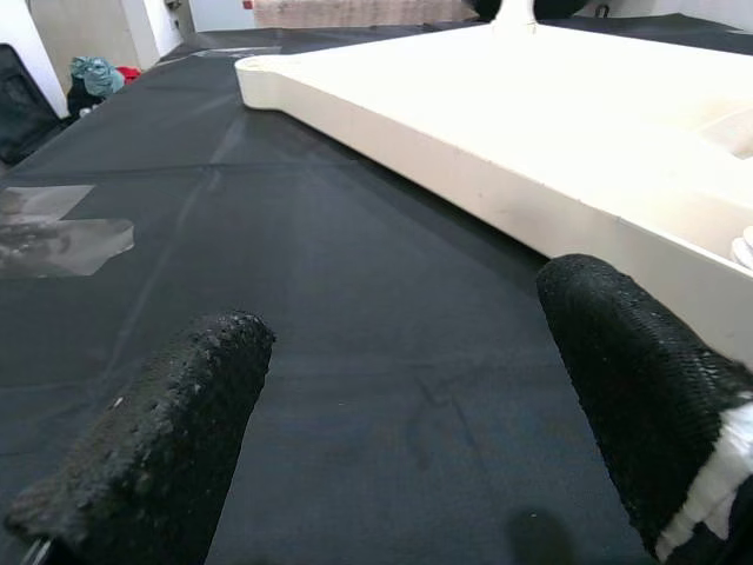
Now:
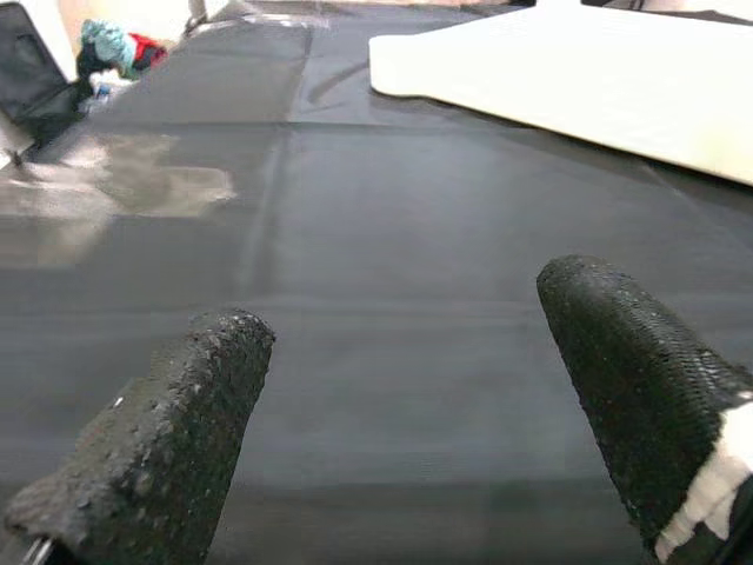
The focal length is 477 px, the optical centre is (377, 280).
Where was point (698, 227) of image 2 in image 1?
hidden
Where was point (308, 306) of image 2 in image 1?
hidden
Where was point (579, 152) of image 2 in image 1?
hidden
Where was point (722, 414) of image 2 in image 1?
on the gripper
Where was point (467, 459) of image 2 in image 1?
out of view
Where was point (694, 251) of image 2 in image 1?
hidden
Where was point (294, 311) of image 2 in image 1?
hidden
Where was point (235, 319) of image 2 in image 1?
on the gripper
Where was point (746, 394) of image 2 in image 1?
on the gripper
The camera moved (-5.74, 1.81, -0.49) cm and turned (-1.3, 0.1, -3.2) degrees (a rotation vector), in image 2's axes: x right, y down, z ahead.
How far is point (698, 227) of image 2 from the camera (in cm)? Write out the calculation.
Match in image 1: hidden, so can't triangulate
Estimated depth ≈ 26.4 cm
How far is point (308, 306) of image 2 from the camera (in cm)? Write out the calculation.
Match in image 1: hidden, so can't triangulate
Estimated depth ≈ 21.0 cm
